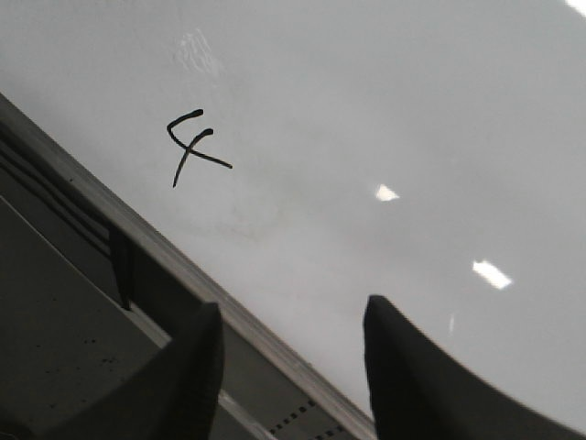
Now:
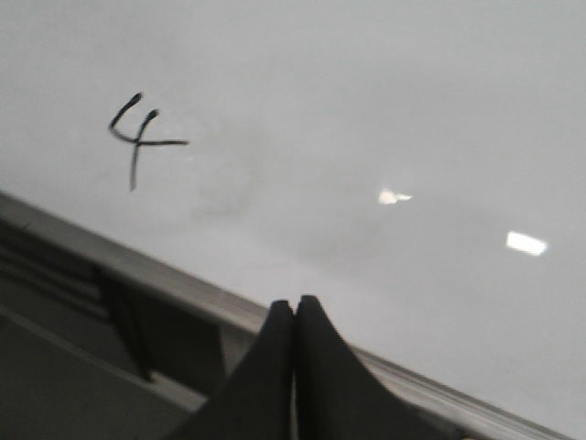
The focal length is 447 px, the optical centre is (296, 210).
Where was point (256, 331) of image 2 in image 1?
[243, 335]
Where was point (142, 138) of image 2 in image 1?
[193, 148]
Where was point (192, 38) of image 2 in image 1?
[262, 83]
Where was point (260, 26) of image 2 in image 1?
[323, 96]
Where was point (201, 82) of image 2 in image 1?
[259, 121]
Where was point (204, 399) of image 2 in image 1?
[167, 337]
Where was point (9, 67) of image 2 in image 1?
[91, 39]
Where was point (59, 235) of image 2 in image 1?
[99, 201]
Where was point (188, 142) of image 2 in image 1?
[232, 166]
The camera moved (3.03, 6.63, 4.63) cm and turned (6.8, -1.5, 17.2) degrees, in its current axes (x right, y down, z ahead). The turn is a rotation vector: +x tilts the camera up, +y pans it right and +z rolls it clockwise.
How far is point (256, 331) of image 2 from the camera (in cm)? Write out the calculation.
In image 1: (243, 335)
Lens distortion: small
With the camera's turn undone = (243, 335) rotated by (-6.8, 1.5, -17.2) degrees = (302, 402)
Shift in y = 402 - 331 = 71 px
Pixels from centre = 402 - 210 = 192 px
Depth = (focal length × move down - pixels from centre × move ahead) / shift = (447 × 6.63 - 192 × 4.63) / 71 = (2963.61 - 888.96) / 71 = 2074.65 / 71 = 29.2 cm
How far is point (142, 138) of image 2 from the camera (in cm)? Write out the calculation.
In image 1: (193, 148)
Lens distortion: small
With the camera's turn undone = (193, 148) rotated by (-6.8, 1.5, -17.2) degrees = (200, 232)
Shift in y = 232 - 138 = 94 px
Pixels from centre = 232 - 210 = 22 px
Depth = (focal length × move down - pixels from centre × move ahead) / shift = (447 × 6.63 - 22 × 4.63) / 94 = (2963.61 - 101.86) / 94 = 2861.75 / 94 = 30.4 cm
